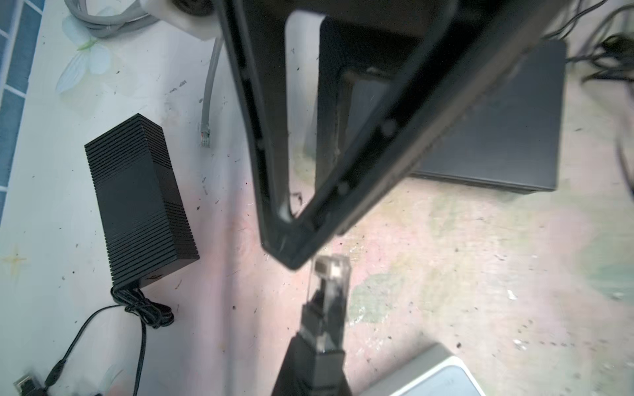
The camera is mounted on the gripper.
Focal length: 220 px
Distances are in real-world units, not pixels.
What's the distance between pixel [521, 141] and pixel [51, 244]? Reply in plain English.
approx 17.8 inches

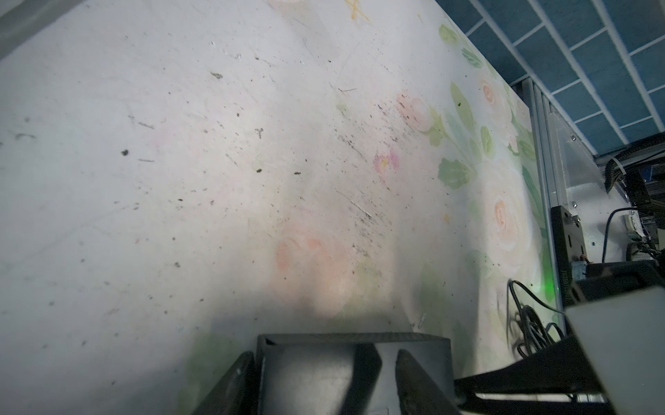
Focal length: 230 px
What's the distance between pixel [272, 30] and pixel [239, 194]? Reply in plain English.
approx 4.1 inches

